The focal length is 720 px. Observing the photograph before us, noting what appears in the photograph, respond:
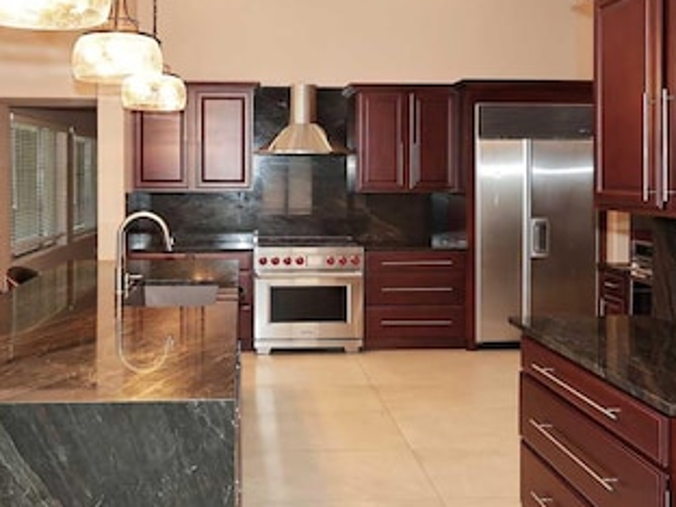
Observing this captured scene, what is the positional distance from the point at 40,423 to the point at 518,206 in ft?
16.8

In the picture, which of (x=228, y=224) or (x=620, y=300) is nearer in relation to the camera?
(x=620, y=300)

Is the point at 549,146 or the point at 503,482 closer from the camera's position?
the point at 503,482

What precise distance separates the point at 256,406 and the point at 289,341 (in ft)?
4.56

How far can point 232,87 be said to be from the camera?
6.01 metres

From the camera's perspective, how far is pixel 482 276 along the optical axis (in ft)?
20.5

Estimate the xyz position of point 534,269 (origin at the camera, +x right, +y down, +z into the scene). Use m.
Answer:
(1.64, 0.12, 6.27)

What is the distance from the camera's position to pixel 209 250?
6.14m

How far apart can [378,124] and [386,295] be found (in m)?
1.48

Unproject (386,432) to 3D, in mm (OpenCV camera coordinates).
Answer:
(268, 1030, 4363)

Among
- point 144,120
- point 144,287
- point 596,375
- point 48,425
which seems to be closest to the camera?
point 48,425

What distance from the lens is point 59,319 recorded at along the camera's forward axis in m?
2.56

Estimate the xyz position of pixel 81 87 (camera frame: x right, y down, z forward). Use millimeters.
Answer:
(-2064, -1326, 5476)

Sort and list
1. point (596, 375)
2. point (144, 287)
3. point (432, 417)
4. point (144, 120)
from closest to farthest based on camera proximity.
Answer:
1. point (596, 375)
2. point (144, 287)
3. point (432, 417)
4. point (144, 120)

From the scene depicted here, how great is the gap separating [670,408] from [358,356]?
4.14 m

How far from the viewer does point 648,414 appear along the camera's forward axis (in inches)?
86.5

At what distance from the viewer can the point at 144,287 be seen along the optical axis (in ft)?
11.3

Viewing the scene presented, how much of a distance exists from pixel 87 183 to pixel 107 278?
6047mm

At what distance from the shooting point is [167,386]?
5.80 ft

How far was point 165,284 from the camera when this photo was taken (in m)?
3.47

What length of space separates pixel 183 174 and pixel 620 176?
4078mm

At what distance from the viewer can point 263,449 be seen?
158 inches

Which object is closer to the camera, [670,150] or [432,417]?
[670,150]
